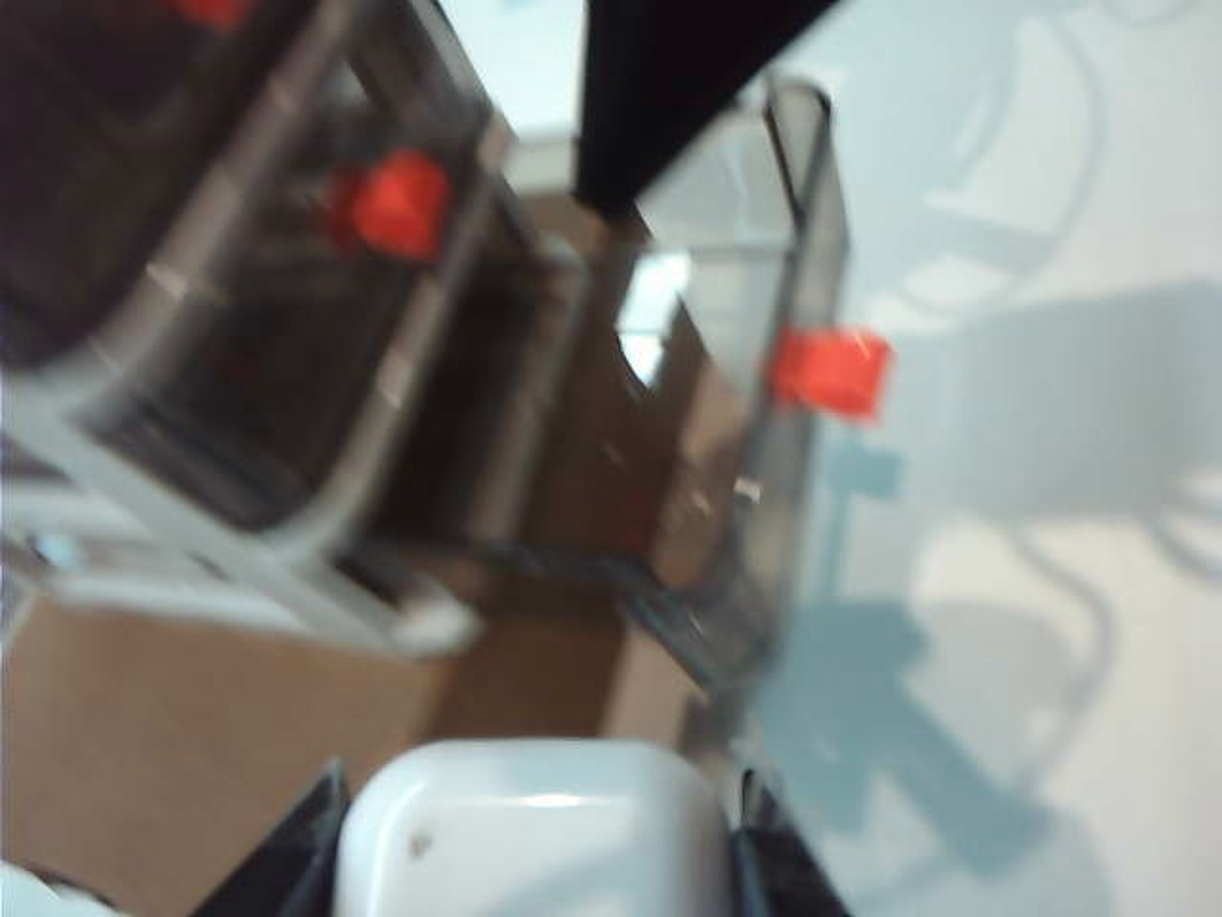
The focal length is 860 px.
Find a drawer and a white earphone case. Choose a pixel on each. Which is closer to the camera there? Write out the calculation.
Drawer: pixel (251, 362), depth ≈ 16.8 cm
White earphone case: pixel (535, 843), depth ≈ 8.5 cm
Compare the depths: 8.5 < 16.8
Closer: white earphone case
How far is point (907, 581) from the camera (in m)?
0.276
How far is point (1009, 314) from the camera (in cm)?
31.5
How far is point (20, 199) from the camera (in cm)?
13.1
